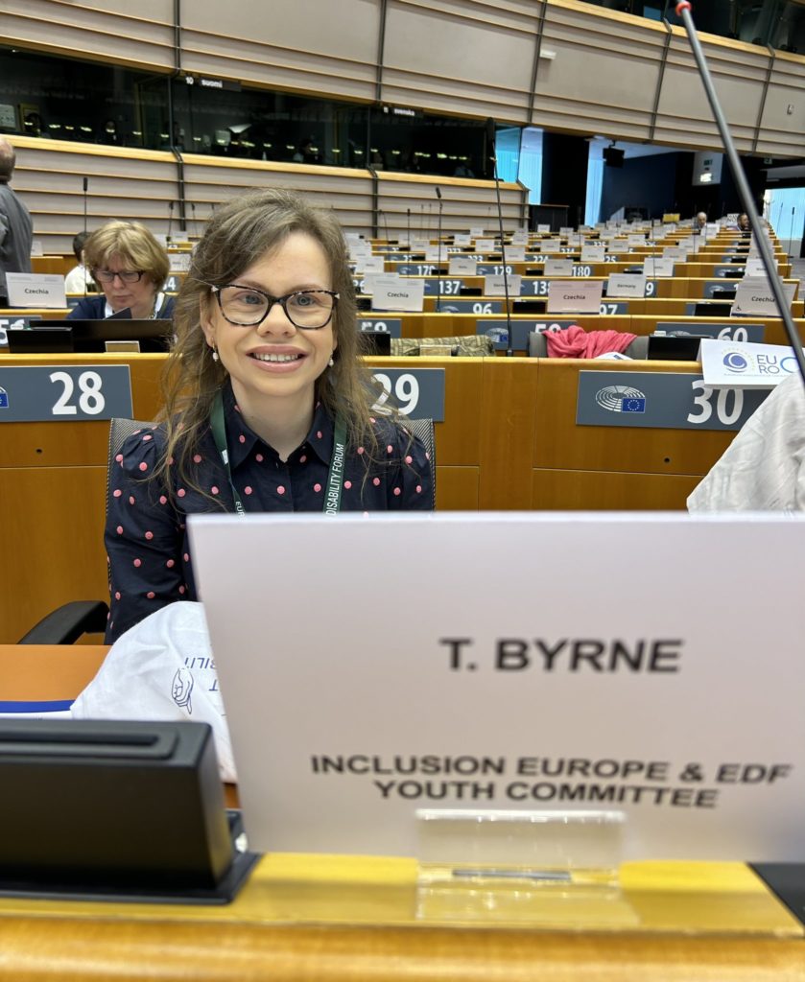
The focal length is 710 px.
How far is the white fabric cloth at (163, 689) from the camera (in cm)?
85.8
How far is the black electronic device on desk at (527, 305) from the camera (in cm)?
500.4
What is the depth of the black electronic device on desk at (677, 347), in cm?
293.8
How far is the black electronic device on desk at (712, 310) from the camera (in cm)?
478.5
